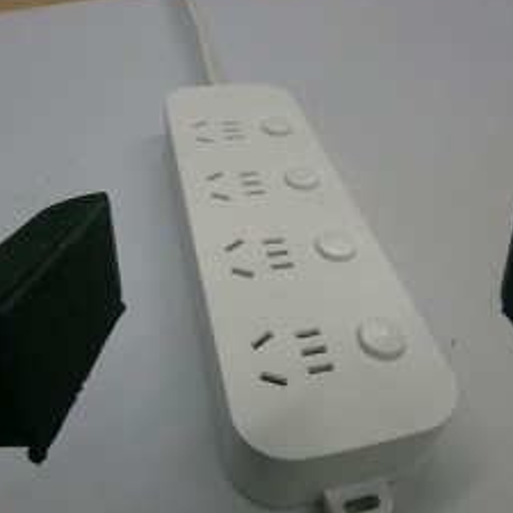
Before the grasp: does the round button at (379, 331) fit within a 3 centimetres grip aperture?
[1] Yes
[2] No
[1]
